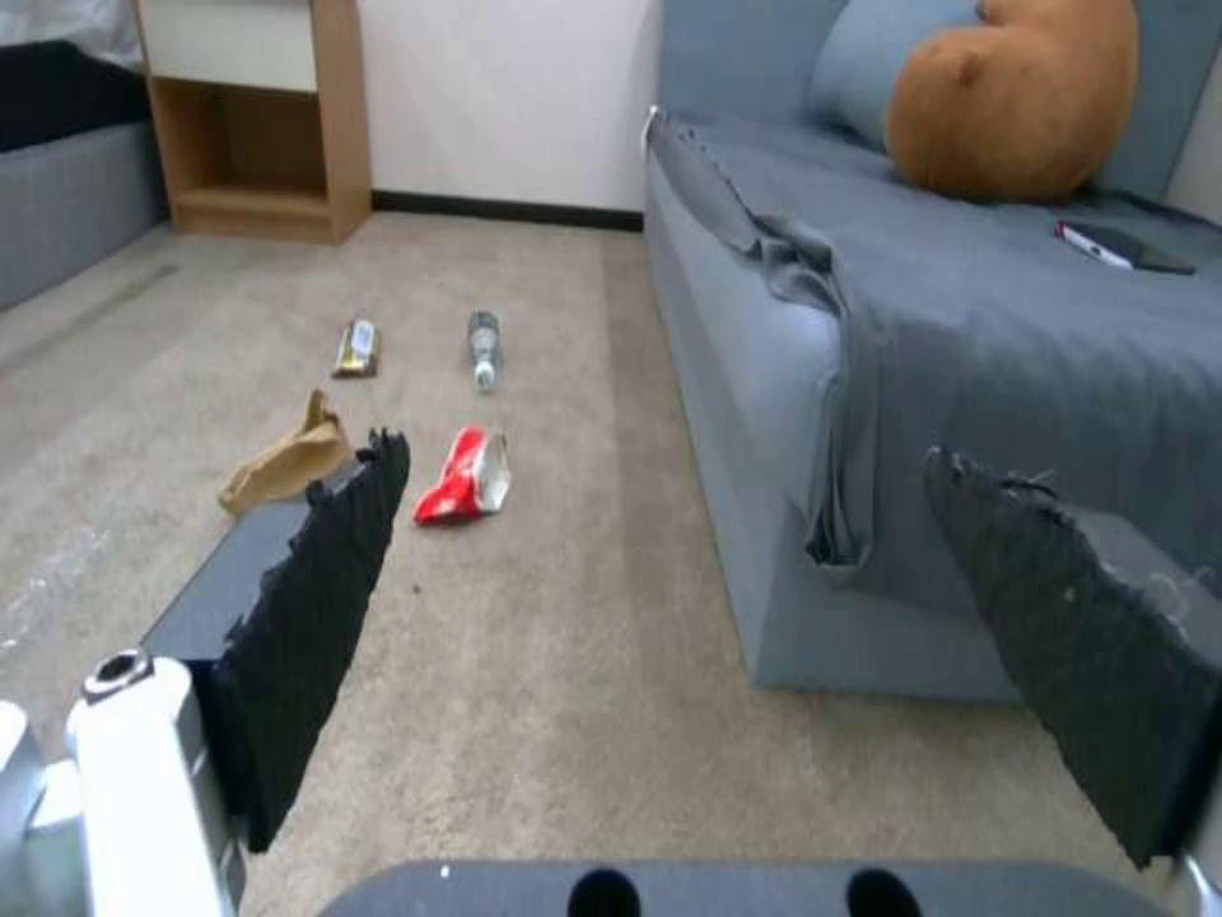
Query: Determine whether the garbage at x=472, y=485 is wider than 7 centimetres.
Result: Yes.
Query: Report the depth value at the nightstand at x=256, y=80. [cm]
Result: 143.3 centimetres.
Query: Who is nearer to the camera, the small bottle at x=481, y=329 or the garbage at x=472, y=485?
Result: The garbage.
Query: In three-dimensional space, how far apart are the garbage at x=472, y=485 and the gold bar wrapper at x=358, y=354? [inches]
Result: 17.2 inches.
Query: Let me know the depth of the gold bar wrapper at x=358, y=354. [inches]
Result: 42.4 inches.
